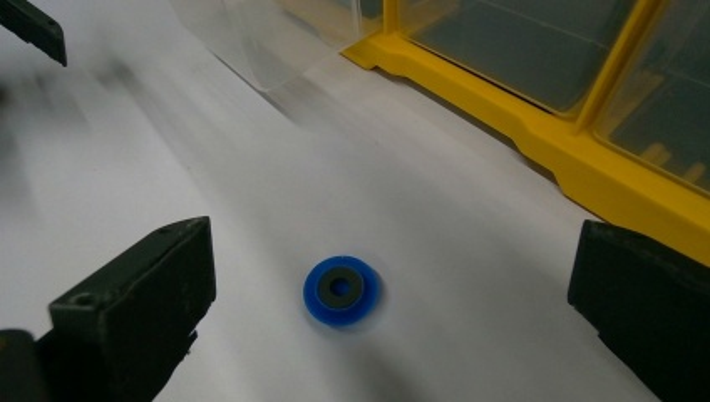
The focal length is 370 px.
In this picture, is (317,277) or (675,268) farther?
(317,277)

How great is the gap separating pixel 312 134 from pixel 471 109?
0.088 m

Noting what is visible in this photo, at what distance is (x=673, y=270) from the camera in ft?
0.213

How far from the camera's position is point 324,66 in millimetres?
249

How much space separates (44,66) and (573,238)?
1.268 ft

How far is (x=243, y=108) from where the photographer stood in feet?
0.753

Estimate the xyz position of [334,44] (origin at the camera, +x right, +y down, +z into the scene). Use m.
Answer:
(-0.011, -0.089, 0.206)

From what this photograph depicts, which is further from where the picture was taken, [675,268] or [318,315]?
[318,315]

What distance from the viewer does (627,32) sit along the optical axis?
0.122 meters

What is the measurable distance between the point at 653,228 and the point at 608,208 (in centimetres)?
1.7

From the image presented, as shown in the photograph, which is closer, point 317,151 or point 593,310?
point 593,310

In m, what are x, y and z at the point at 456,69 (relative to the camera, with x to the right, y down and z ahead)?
(0.055, -0.071, 0.195)

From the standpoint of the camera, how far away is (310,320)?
0.469 ft

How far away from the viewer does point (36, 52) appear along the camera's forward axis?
0.302 meters

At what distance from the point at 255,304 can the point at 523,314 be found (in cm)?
10.5

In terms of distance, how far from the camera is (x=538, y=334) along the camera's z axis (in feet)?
0.435

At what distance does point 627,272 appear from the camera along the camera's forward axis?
0.073 m

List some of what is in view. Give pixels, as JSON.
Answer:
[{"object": "small blue ring", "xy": [340, 290]}]
